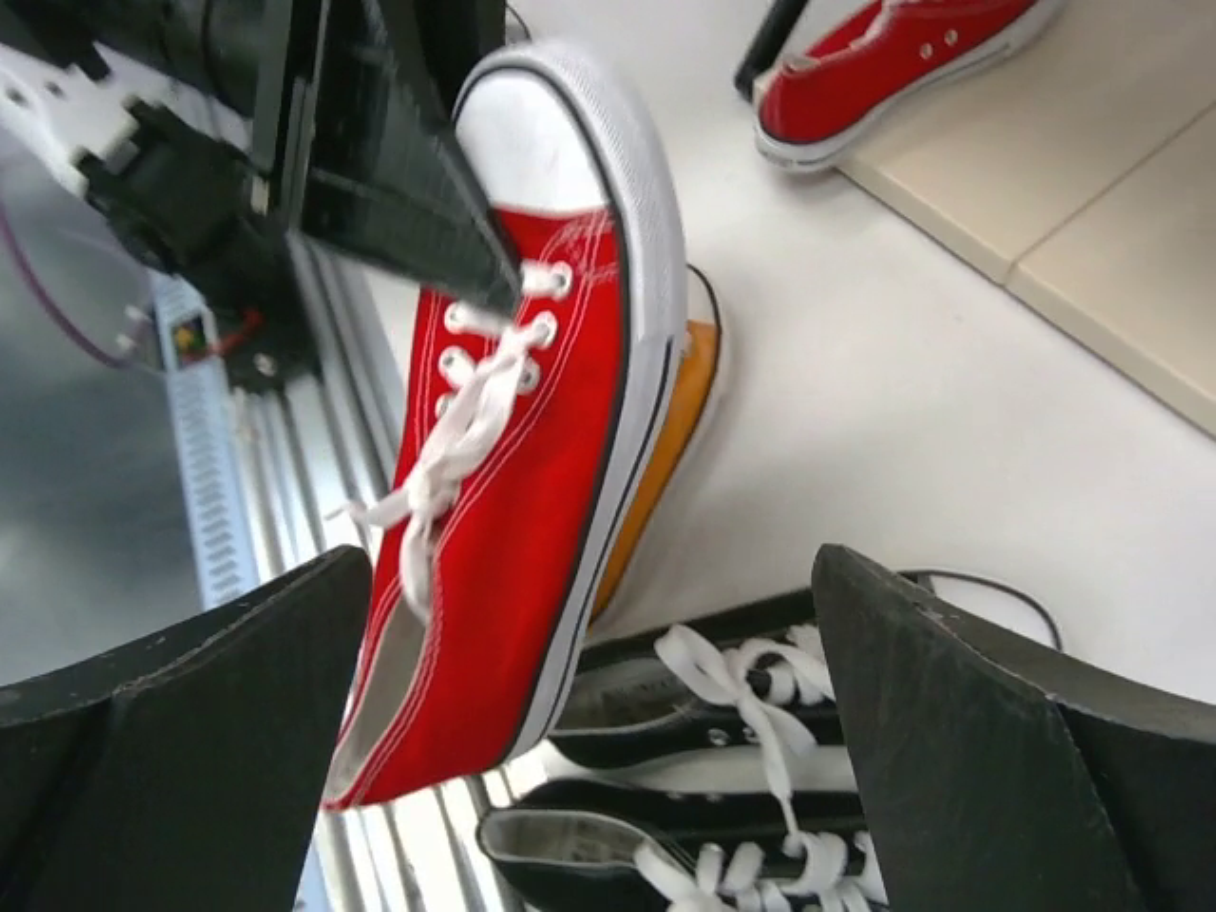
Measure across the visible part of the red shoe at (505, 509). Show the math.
True size: about 22.8 cm
Opposite edges: (444, 779), (605, 69)
Size in pixels = sqrt((605 - 444)^2 + (779 - 69)^2) = 728 px
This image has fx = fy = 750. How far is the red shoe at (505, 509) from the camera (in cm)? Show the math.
Distance = focal length * true size / size in pixels = 750 * 22.8 / 728 = 23.5 cm
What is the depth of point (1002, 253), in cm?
43.5
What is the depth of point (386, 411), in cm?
51.2
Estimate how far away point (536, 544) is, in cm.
23.6
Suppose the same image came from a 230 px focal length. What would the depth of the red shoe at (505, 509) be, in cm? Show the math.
Distance = focal length * true size / size in pixels = 230 * 22.8 / 728 = 7.2 cm
